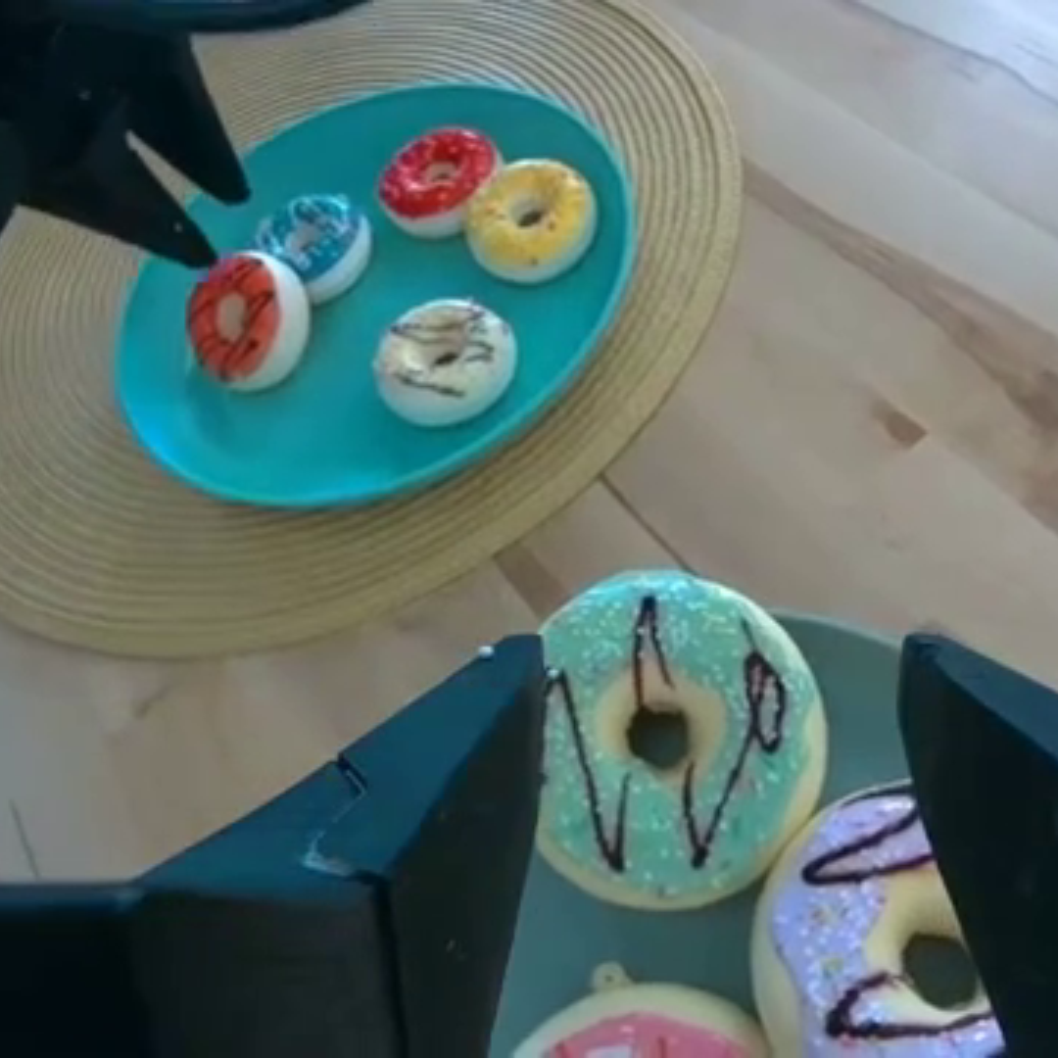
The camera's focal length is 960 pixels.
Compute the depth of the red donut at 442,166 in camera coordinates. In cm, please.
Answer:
37
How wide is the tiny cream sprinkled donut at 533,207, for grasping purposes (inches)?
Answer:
2
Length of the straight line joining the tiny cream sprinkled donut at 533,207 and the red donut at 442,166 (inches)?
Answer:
2
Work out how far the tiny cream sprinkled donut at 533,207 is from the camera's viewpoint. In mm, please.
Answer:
352
